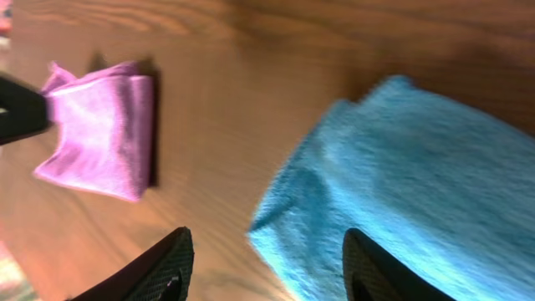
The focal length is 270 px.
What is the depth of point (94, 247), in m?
0.348
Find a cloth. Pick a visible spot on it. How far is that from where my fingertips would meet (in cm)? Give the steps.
Where the fingertips would meet: pixel (264, 248), depth: about 9.5 cm
Cloth: pixel (101, 103), depth: about 25.9 cm
Ahead = object depth - fingertip depth = 25.9 - 9.5 = 16.4 cm
Right of the fingertips: about -15.7 cm
Down from the fingertips: about -7.9 cm
Total distance = sqrt(ahead^2 + right^2 + down^2) = sqrt(16.4^2 + (-15.7)^2 + (-7.9)^2) = 24.0 cm
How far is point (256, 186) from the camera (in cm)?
20.8
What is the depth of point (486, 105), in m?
0.132
